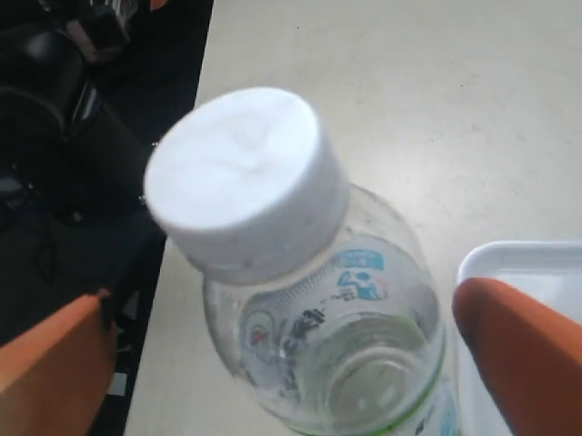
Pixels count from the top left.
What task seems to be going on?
Gripping a bottle

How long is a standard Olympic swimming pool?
50 metres

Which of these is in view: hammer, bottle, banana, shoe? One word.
Bottle

Is the spot @ x=514, y=259 sitting left or right of the fingertips?
right

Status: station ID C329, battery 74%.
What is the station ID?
C329

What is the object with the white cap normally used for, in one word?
Drinking

